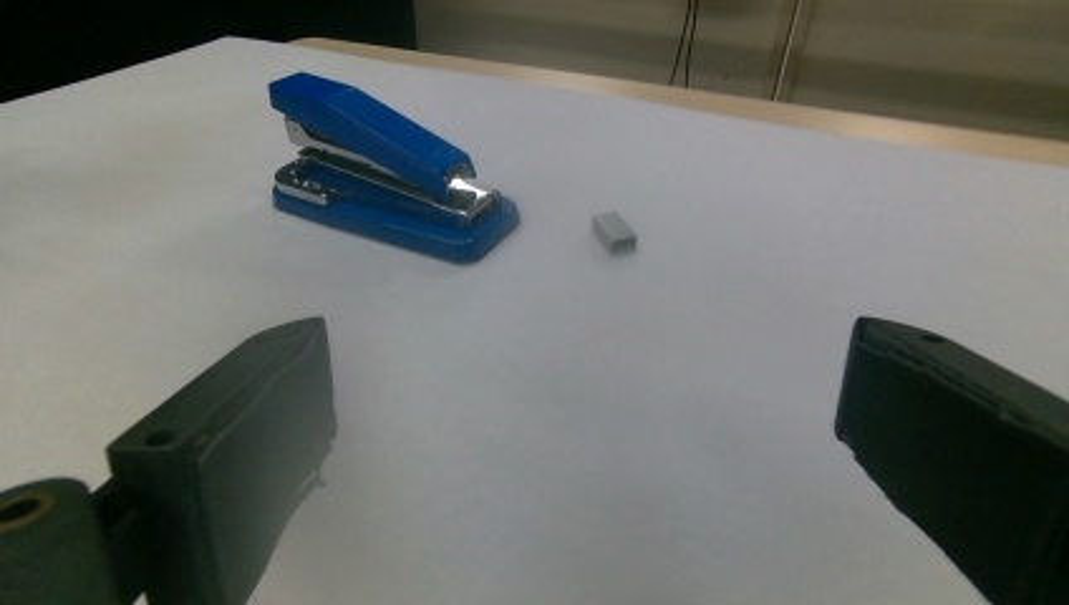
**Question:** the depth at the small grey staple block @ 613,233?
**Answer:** 0.253 metres

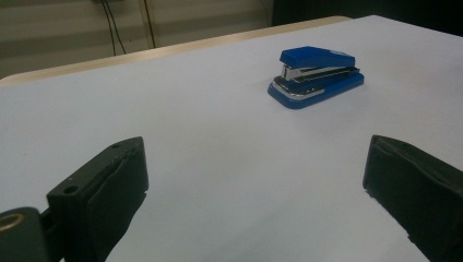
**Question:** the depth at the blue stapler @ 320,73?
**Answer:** 0.293 metres

